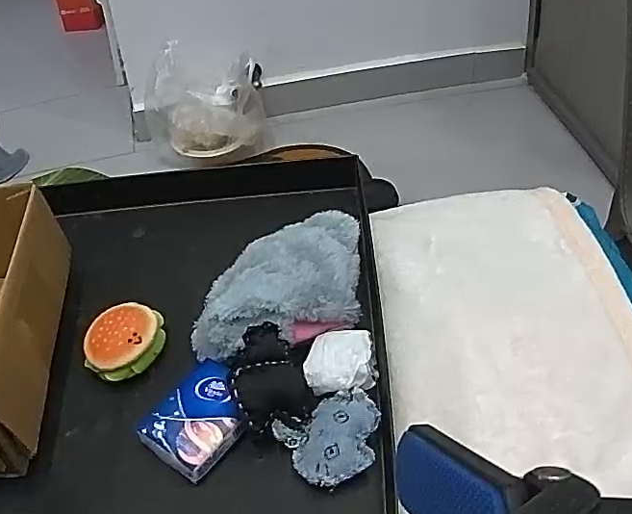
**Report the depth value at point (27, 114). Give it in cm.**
approximately 164.0 cm

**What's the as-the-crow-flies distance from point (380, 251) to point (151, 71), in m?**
approximately 0.949 m

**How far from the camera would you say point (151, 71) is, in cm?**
approximately 135.6 cm

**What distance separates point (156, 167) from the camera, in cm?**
approximately 144.8 cm

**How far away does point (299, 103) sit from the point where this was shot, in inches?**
approximately 60.8 in

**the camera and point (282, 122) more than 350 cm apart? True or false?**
false

